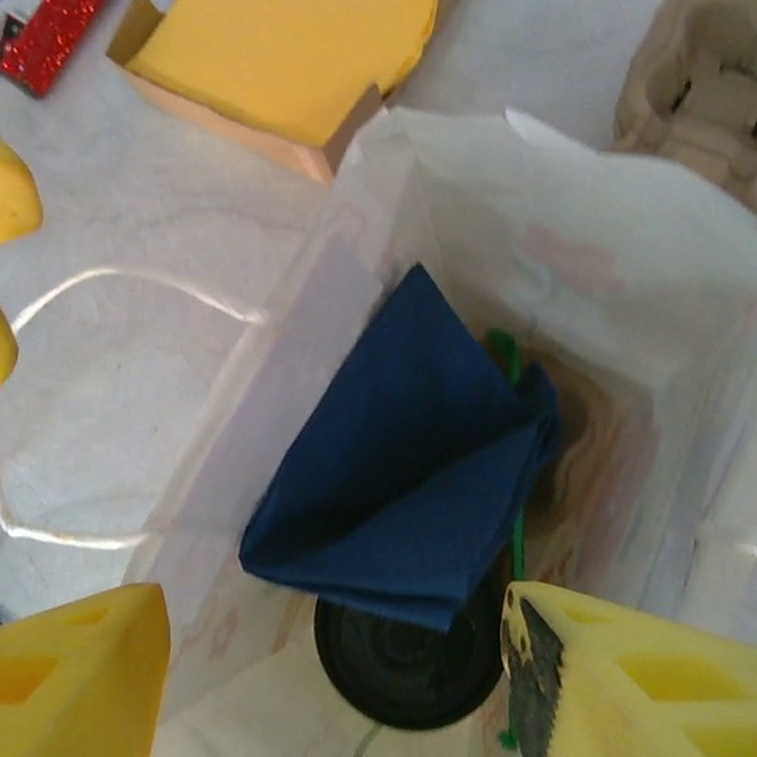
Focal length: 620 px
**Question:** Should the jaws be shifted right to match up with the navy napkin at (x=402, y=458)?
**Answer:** Yes.

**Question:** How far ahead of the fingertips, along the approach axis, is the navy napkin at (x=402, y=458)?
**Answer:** 15.4 centimeters.

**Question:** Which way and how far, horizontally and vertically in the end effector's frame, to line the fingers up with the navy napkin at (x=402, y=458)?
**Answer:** 3.1 centimeters right, then 7.3 centimeters down.

